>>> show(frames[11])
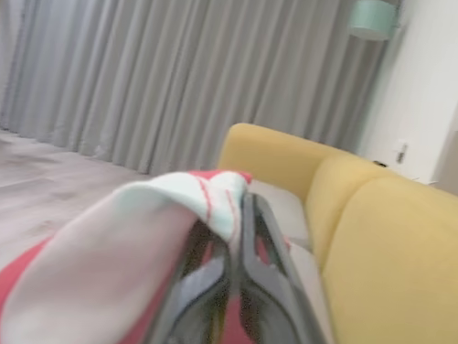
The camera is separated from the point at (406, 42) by 2.99 metres.
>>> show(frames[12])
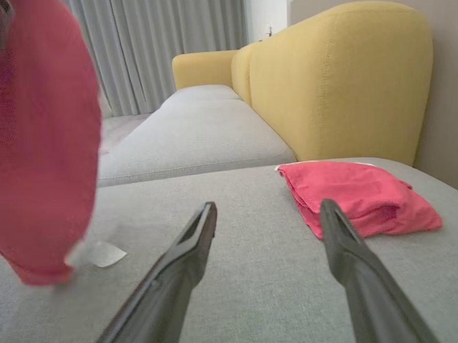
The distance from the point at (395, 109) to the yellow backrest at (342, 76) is 0.16 metres.
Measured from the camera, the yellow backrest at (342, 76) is 0.57 metres away.
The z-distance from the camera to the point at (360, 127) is 0.60 metres.
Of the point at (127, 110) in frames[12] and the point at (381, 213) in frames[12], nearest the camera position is the point at (381, 213) in frames[12].
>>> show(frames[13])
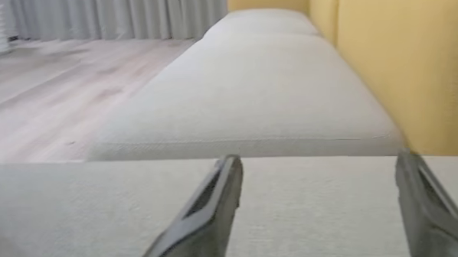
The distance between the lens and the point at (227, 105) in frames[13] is 0.73 metres.
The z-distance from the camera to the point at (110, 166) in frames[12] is 0.72 metres.
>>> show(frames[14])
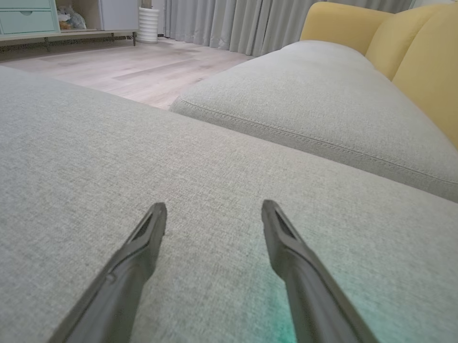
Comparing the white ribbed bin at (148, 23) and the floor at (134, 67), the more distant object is the white ribbed bin.
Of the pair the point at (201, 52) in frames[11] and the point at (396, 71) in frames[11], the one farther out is the point at (201, 52) in frames[11].
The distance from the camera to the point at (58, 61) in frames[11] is 3.89 metres.
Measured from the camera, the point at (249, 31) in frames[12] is 3.23 metres away.
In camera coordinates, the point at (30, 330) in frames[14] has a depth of 0.07 metres.
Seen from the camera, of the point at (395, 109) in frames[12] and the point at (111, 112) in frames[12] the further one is the point at (111, 112) in frames[12].
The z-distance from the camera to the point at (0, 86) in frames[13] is 2.45 metres.
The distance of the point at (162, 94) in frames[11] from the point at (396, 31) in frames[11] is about 1.92 metres.
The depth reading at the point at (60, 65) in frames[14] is 1.72 metres.
